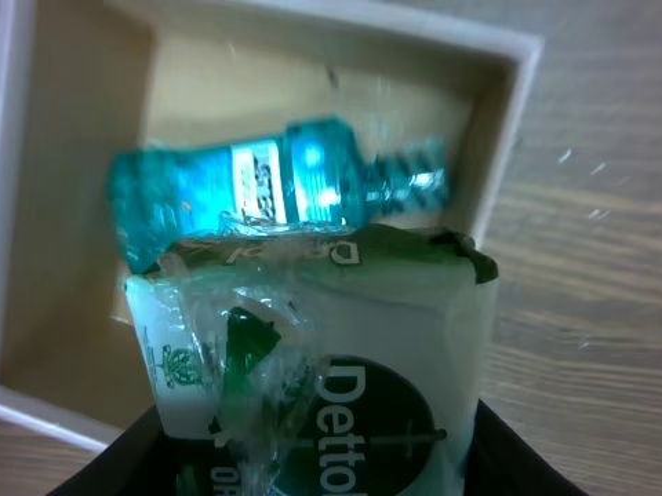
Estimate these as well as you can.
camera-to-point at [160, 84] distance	26 cm
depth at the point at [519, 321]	25 cm
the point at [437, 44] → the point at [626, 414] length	23 cm
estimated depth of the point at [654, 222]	23 cm
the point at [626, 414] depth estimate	25 cm
